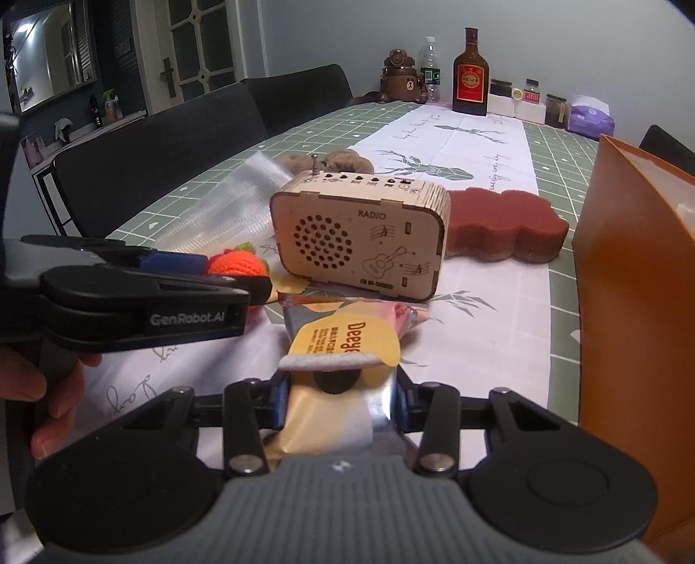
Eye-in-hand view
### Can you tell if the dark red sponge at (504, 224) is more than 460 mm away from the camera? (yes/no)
no

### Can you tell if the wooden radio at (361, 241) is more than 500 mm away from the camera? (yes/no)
no

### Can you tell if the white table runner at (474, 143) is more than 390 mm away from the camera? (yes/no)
yes

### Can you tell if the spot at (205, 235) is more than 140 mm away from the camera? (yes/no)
yes

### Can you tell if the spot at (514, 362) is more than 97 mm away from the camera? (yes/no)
yes

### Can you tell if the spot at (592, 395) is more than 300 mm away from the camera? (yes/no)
no

